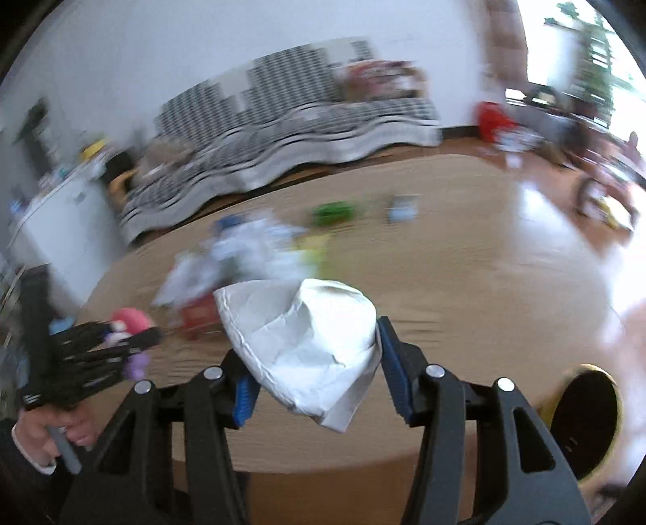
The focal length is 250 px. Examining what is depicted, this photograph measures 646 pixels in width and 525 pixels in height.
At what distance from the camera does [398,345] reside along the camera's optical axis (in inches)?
3.74

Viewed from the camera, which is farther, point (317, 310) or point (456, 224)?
point (456, 224)

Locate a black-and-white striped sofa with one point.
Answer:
(282, 120)

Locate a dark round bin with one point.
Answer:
(585, 420)

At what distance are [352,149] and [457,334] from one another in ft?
3.062

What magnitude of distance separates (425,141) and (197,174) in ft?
3.443

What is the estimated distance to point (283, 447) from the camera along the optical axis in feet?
0.592

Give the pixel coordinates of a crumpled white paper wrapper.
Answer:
[303, 339]

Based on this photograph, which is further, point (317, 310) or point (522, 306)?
point (522, 306)

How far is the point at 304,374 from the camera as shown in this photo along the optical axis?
0.082 metres

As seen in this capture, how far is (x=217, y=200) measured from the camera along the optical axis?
103.9 centimetres

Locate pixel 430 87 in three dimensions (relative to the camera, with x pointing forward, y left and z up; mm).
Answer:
(1437, -832, 1387)

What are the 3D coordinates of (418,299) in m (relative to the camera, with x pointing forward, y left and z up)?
(0.261, -0.106, -0.039)

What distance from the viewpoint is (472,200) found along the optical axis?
35.8cm

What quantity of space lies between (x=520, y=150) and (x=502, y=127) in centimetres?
26.0

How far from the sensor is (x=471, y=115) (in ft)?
5.189

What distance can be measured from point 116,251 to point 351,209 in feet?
6.158

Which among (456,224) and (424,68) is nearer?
(456,224)

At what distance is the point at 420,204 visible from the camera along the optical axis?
1.267 feet

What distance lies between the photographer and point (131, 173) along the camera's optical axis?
108.7 centimetres
